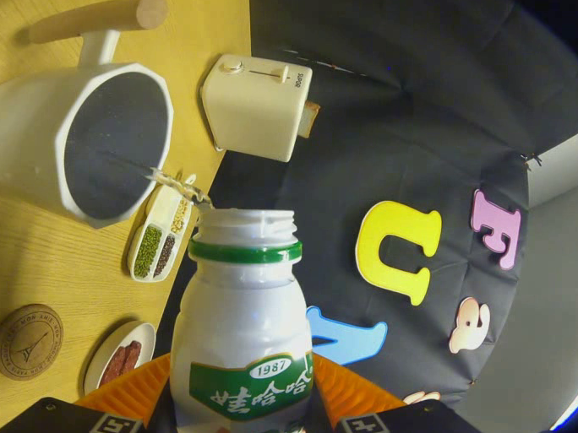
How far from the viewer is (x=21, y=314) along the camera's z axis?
0.405 ft

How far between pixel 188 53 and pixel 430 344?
3.244 feet

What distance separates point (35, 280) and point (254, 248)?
203 millimetres

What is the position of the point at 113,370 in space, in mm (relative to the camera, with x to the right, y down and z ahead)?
(-216, 222, 246)

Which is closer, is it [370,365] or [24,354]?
[24,354]

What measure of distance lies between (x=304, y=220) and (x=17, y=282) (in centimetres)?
64.1

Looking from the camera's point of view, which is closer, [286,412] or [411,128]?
[286,412]

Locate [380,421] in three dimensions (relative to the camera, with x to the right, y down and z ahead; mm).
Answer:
(34, 72, 61)

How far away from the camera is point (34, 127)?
0.06 metres

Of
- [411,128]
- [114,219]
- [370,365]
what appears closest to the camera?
[114,219]

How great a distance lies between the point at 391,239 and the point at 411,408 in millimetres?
712

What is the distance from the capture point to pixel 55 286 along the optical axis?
171 mm

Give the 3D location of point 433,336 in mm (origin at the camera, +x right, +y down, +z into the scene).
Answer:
(469, 401, 702)

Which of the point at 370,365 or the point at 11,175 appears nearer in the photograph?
the point at 11,175

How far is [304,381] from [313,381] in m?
0.02

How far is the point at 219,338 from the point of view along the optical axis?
76 mm

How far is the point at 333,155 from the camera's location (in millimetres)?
759

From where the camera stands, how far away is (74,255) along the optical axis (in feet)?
0.65

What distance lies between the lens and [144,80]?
94 mm

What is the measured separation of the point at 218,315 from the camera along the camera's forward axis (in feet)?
0.26

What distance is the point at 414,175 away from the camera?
777 millimetres

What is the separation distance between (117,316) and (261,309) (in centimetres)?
32.3

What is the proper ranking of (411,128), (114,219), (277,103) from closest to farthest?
(114,219) < (277,103) < (411,128)
